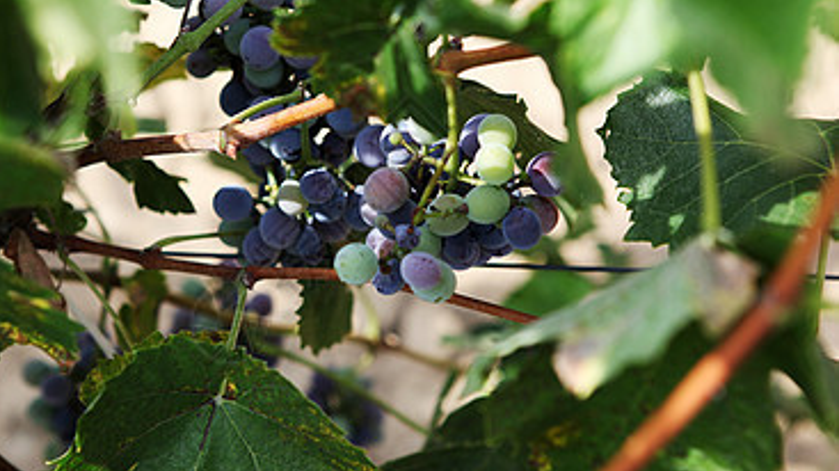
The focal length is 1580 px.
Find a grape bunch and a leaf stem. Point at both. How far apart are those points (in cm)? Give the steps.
Grape bunch: at (444, 206), depth ≈ 62.6 cm
Leaf stem: at (705, 154), depth ≈ 48.6 cm
Difference across the image ≈ 7.1 cm
Depth difference = 62.6 - 48.6 = 14.0 cm
Straight-line distance = √(difference across the image² + depth difference²) = √(7.1² + 14.0²) = 15.7 cm
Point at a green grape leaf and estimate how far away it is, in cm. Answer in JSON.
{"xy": [611, 414], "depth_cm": 52.6}
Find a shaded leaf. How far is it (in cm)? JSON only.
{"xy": [638, 316], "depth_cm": 45.9}
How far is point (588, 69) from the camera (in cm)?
45.5
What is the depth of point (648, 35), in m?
0.450
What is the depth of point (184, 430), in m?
0.643
